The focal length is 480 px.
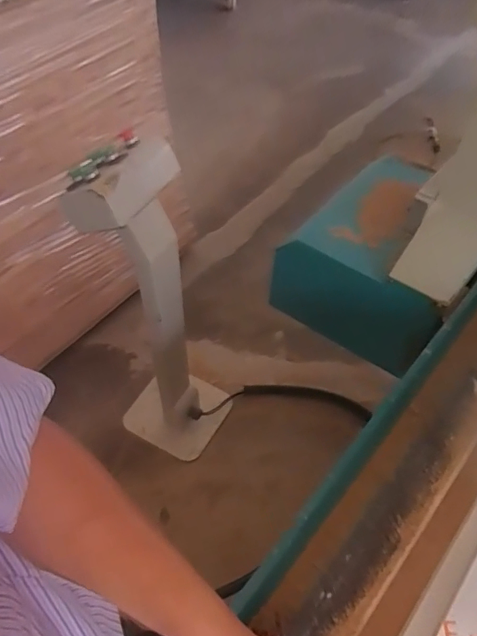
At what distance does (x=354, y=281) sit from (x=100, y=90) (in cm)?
106.6

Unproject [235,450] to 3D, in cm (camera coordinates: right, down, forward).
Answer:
(-1.6, 46.1, 150.6)

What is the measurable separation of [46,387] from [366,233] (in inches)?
31.69

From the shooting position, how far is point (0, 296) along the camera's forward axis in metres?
1.507

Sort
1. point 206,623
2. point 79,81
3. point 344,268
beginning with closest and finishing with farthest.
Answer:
point 206,623
point 344,268
point 79,81

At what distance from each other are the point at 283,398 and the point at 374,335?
665mm

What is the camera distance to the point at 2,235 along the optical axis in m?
1.472

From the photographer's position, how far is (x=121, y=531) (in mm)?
312

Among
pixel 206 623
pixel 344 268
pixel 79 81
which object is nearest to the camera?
pixel 206 623

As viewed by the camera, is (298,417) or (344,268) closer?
(344,268)

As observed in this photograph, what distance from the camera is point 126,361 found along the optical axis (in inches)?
68.67

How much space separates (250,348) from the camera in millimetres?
1816

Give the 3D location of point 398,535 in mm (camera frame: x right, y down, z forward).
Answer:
(182, 256, 510)

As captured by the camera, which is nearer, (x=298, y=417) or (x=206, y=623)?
(x=206, y=623)

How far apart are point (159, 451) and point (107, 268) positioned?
704 millimetres

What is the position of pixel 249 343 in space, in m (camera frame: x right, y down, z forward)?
(0.034, 0.135, 1.827)

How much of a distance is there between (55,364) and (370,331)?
1194 mm

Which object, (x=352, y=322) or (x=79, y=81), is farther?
(x=79, y=81)

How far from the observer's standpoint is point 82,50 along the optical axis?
149.7cm

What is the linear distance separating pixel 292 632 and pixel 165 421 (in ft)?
3.831

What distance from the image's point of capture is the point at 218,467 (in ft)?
4.786

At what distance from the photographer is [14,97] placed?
137.1cm

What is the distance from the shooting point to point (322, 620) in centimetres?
44.4
